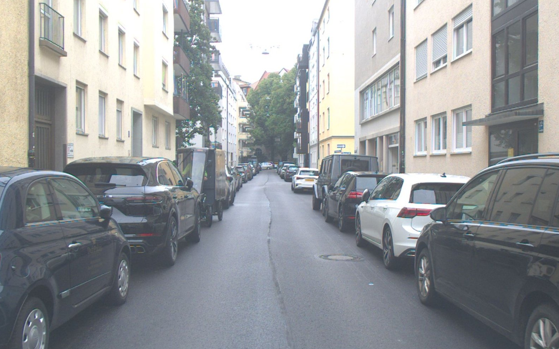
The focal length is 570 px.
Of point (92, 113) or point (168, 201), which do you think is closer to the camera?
point (168, 201)

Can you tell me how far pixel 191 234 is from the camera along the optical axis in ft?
37.8

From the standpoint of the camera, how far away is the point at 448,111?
18485 millimetres

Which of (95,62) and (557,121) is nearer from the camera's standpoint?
(557,121)

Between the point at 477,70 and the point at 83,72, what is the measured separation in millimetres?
11799

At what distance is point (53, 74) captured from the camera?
15.1 meters

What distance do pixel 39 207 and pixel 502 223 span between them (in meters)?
3.84

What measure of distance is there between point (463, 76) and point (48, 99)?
39.6 ft

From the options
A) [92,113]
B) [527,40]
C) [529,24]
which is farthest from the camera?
[92,113]

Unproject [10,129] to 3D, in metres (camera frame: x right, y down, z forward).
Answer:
(-5.93, -0.94, 12.55)

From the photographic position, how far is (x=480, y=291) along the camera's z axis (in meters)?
5.20

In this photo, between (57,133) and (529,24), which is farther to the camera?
(57,133)

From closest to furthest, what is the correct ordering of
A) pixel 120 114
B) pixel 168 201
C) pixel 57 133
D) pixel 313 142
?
1. pixel 168 201
2. pixel 57 133
3. pixel 120 114
4. pixel 313 142

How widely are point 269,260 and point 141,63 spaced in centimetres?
1910

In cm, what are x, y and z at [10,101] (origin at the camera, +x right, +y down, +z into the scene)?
(-594, -155, 1258)

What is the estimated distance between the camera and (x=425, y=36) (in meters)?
21.3

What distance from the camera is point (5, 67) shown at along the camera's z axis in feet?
40.5

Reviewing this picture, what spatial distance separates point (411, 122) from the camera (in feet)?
76.4

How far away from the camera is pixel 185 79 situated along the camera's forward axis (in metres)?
38.5

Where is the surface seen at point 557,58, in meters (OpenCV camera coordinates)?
(5.65, -2.26, 11.65)

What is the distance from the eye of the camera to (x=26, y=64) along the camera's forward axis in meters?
13.4

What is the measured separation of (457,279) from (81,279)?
3.61 metres

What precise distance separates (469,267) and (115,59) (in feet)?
61.5
